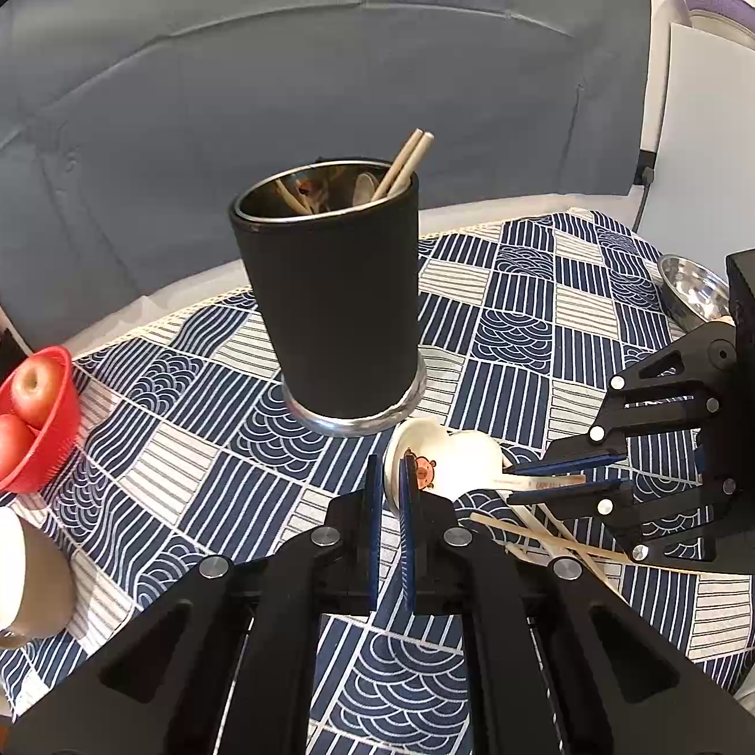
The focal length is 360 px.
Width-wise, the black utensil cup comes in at 9.3cm.
